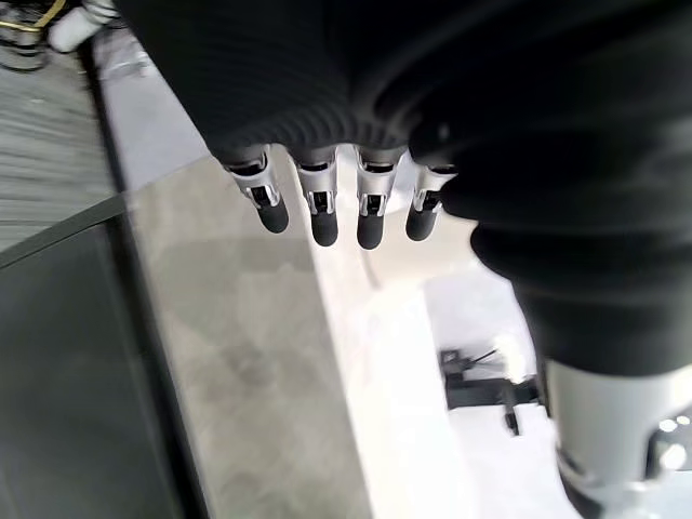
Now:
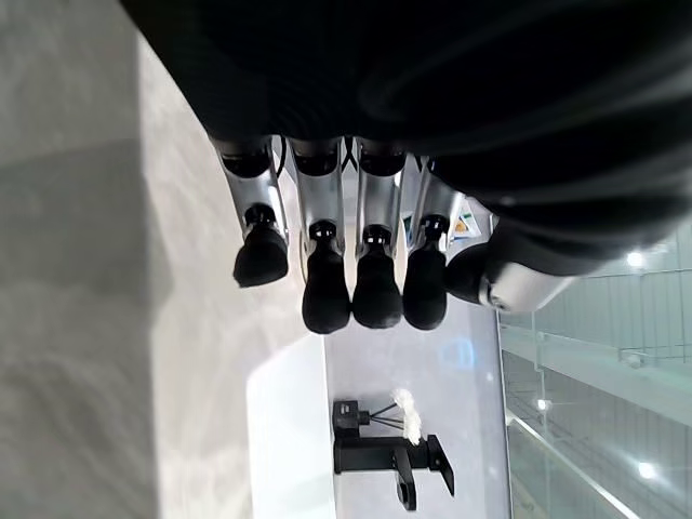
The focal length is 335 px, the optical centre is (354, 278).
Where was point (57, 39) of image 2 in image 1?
hidden
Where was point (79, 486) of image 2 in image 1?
[284, 399]
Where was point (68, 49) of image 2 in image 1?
hidden
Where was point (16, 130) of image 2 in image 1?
[212, 207]
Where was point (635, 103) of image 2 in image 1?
on the gripper
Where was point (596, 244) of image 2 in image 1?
on the gripper
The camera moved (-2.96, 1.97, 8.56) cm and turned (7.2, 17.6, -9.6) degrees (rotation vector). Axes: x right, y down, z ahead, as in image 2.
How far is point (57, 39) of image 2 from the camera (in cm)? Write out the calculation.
Same point in image 1: hidden, so can't triangulate
Estimated depth ~ 16.3 cm
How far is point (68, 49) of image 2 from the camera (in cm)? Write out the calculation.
Same point in image 1: hidden, so can't triangulate
Estimated depth ~ 16.4 cm
